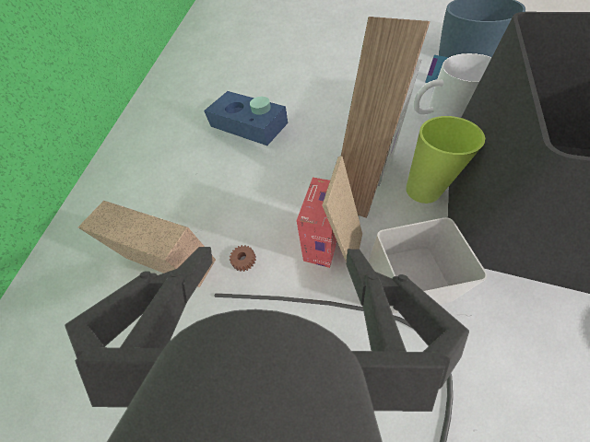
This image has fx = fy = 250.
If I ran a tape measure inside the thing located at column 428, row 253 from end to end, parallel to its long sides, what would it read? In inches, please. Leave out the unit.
3

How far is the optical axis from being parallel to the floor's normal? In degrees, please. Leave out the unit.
34

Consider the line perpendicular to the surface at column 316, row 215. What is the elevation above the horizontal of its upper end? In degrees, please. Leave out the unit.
90

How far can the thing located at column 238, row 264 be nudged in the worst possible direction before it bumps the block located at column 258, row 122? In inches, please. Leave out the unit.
9

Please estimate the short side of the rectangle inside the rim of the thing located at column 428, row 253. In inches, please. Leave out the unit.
3

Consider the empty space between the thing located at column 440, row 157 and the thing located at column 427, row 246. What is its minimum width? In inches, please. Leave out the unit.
3

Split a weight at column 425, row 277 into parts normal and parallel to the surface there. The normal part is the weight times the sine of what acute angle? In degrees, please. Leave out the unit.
90

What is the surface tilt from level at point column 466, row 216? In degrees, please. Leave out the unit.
90

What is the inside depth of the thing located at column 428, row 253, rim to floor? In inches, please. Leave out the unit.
3

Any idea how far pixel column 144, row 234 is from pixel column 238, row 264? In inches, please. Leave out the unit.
5

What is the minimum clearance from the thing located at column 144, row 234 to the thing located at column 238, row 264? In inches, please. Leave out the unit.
1

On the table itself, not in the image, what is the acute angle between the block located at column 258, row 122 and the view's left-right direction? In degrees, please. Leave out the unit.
31

